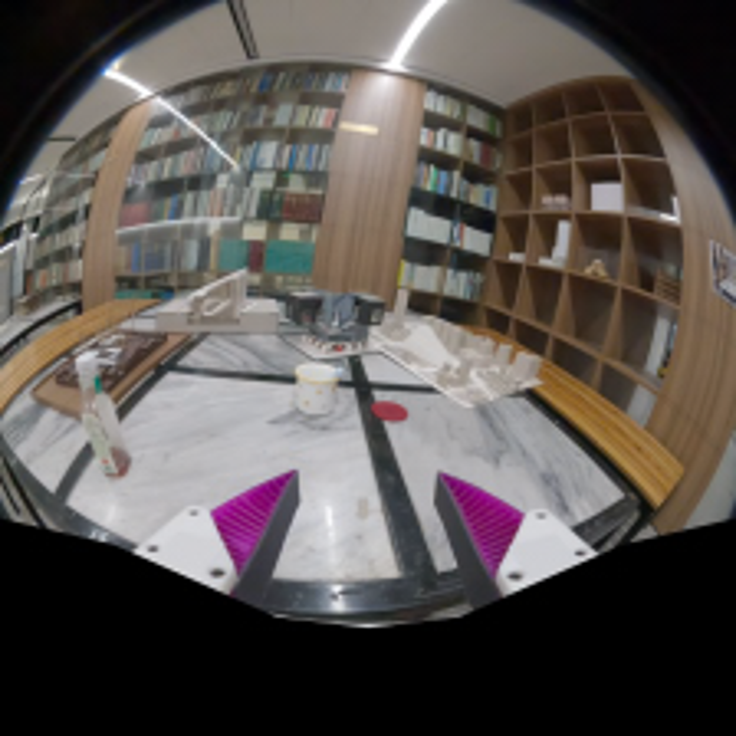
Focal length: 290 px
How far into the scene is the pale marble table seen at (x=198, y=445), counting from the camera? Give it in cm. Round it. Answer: Somewhere near 45 cm.
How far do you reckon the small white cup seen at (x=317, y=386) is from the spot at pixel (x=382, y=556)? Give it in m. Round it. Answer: The distance is about 0.36 m.
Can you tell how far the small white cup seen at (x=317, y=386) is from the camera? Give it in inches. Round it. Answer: 23 in, roughly.
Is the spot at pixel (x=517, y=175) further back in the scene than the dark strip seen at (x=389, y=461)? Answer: Yes.
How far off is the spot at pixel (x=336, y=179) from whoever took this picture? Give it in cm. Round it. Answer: I'd say 211 cm.
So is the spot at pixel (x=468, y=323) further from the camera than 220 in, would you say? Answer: No.
